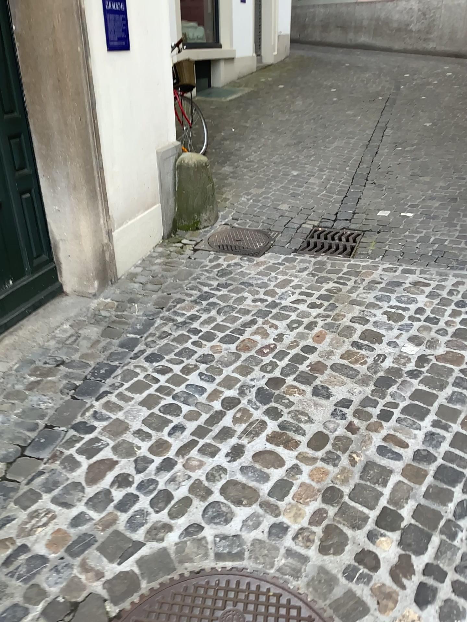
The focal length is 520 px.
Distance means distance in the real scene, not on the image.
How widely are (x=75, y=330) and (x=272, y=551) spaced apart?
5.60 ft

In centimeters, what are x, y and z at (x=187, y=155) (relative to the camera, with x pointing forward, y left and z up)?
(410, 36, 118)

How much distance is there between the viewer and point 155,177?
3.67 meters

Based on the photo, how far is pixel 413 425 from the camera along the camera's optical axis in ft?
6.73

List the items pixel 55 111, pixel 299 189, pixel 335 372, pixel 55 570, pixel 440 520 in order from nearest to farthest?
pixel 55 570, pixel 440 520, pixel 335 372, pixel 55 111, pixel 299 189

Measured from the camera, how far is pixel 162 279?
11.1 ft

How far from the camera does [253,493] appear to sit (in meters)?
1.79

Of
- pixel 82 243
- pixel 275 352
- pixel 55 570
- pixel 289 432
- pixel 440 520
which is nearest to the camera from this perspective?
pixel 55 570

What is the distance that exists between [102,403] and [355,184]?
3.41 metres

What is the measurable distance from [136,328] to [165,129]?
155 centimetres

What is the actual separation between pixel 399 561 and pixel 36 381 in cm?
172

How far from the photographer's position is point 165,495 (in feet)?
5.90

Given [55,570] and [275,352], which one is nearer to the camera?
[55,570]

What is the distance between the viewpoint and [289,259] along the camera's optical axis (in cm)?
361

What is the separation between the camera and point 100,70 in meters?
2.88

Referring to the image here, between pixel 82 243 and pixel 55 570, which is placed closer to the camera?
pixel 55 570

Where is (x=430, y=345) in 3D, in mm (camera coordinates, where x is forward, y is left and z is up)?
(2539, -976, -201)

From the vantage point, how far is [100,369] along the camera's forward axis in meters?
2.51

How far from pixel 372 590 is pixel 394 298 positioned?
1.82 metres

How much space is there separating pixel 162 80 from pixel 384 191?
7.18 feet

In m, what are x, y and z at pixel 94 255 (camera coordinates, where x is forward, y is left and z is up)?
(3.14, 0.84, 0.30)

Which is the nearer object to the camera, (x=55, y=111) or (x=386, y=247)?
(x=55, y=111)

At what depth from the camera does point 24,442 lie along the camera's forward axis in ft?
6.78
